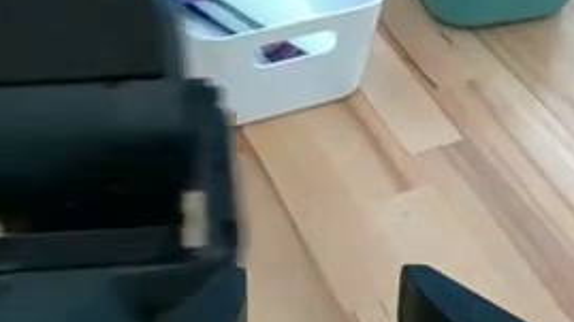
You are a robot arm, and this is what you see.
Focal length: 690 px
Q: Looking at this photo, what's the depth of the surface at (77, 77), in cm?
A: That's 21 cm.
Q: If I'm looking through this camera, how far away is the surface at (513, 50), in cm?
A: Depth: 54 cm.
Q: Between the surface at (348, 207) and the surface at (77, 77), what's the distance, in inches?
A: Around 10 in, point to point.
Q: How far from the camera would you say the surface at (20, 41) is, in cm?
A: 21 cm from the camera.
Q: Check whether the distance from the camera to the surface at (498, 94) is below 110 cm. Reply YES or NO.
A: YES.
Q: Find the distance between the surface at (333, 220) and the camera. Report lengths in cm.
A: The camera is 42 cm from the surface at (333, 220).
